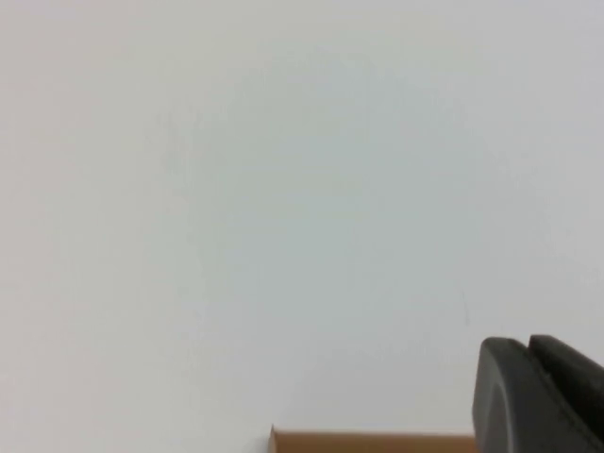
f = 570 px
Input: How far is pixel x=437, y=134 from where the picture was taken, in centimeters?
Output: 62.2 centimeters
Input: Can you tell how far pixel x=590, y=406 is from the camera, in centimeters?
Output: 9.0 centimeters
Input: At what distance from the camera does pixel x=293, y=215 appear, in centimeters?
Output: 60.2 centimeters
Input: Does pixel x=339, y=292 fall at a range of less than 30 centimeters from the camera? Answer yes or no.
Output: no
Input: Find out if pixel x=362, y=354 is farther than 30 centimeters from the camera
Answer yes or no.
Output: yes
